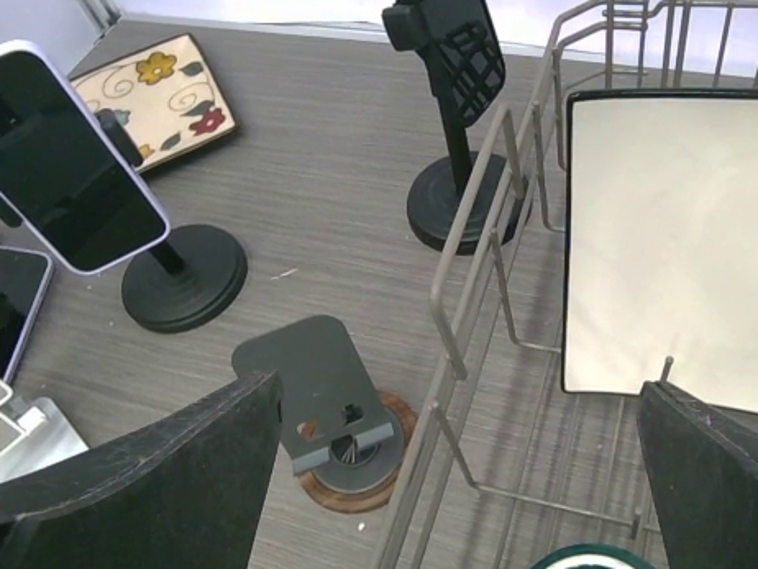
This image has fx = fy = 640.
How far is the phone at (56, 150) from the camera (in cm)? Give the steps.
Actual size ≈ 7.5 cm
Endpoints: (3, 198), (94, 118)
Size in the image = √((94 − 3)² + (198 − 118)²) = 121 px
Distance from the camera = focal length × actual size / size in the image = 640 × 7.5 / 121 = 39.7 cm
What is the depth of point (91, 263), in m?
0.446
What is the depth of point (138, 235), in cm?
45.0
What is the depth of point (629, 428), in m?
0.449
